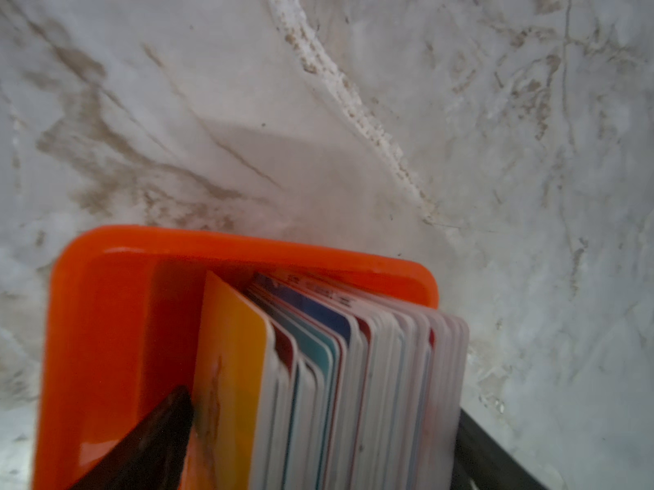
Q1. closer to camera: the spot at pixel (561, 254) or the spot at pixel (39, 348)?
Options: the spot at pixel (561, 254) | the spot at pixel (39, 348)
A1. the spot at pixel (39, 348)

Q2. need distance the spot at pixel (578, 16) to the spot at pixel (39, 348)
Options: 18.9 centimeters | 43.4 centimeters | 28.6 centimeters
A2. 28.6 centimeters

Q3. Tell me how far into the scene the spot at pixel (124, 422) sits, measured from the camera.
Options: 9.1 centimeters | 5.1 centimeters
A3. 9.1 centimeters

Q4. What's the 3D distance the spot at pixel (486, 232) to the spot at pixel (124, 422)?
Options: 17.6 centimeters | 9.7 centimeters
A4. 17.6 centimeters

